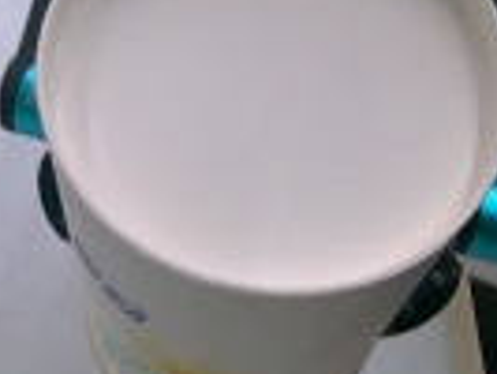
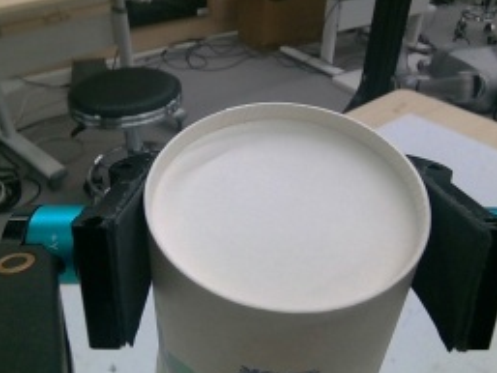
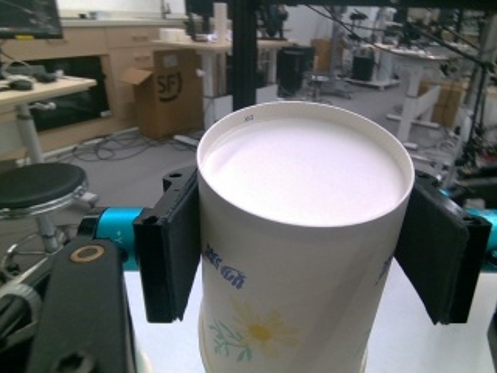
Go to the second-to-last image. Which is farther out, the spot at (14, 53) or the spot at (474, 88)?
The spot at (474, 88).

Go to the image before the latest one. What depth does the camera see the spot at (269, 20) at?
Approximately 246.6 cm.

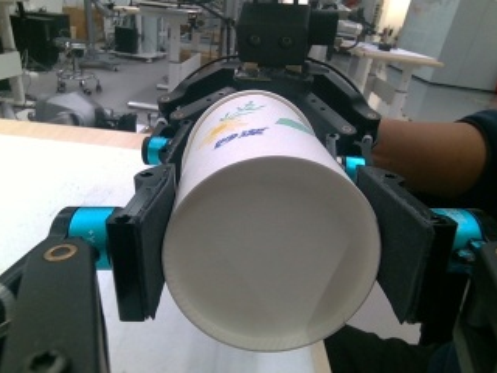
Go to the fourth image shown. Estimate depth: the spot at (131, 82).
Approximately 340.8 cm.

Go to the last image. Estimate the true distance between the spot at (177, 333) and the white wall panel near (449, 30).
Approximately 555.4 cm.

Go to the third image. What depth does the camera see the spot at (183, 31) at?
Approximately 234.8 cm.

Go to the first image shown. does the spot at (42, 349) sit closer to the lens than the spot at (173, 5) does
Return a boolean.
False

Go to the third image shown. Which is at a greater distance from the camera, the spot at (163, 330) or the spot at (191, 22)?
The spot at (191, 22).

